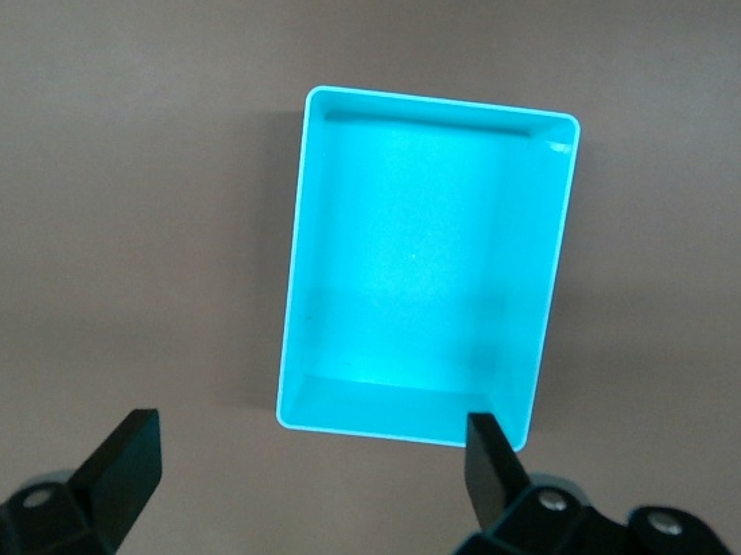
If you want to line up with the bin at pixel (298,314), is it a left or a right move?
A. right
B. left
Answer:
B
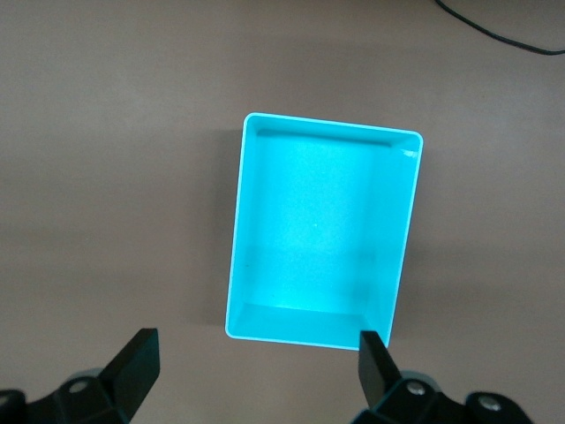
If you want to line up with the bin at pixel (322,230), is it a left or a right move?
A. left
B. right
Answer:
B
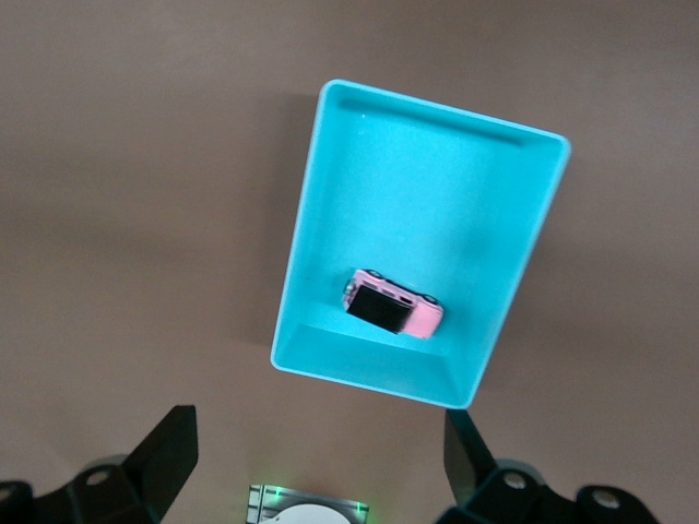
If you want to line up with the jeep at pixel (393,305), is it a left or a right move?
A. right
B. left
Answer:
A
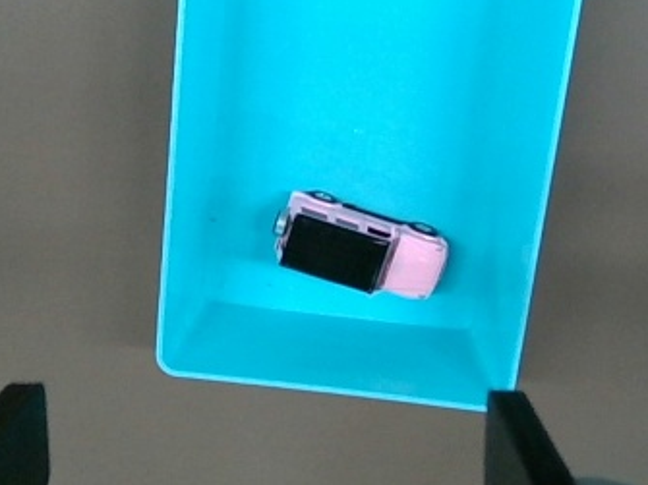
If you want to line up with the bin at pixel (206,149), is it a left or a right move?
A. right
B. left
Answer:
B
